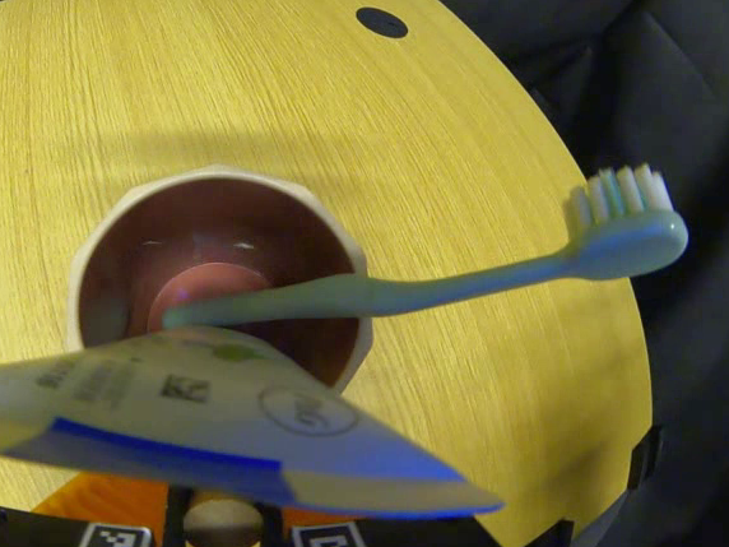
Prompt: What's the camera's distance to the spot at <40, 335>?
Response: 20.1cm from the camera.

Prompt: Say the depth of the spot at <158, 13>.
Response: Maybe 29.0cm.

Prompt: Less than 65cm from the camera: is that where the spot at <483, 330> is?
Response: Yep

